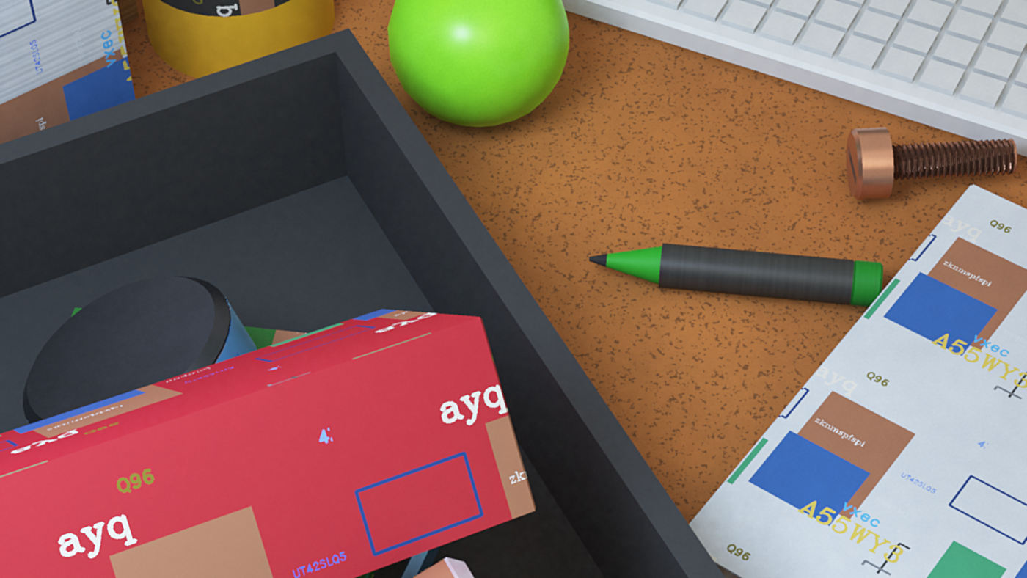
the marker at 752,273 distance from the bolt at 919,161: 97 millimeters
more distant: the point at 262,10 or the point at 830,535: the point at 262,10
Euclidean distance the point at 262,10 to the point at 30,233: 155 millimeters
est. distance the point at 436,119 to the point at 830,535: 287 millimeters
